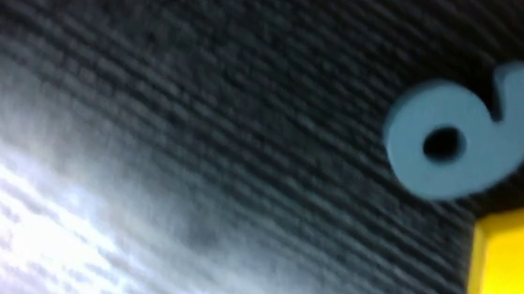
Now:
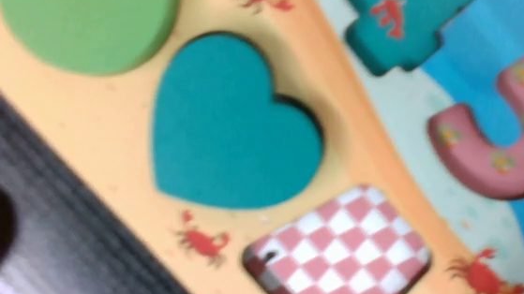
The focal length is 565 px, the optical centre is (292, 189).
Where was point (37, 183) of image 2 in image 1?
out of view
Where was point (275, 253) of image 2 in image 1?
out of view
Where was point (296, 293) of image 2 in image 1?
out of view
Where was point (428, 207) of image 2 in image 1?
out of view
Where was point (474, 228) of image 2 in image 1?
out of view
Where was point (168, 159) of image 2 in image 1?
out of view
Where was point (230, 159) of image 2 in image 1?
out of view
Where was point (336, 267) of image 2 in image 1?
out of view
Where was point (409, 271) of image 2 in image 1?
out of view
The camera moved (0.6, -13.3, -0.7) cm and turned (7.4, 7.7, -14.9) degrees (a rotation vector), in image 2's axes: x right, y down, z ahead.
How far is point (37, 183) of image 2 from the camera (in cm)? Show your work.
Same point in image 1: out of view, so can't triangulate
Depth by eye ≈ 12.7 cm
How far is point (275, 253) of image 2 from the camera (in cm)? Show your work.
Same point in image 1: out of view, so can't triangulate
Depth by eye ≈ 12.7 cm
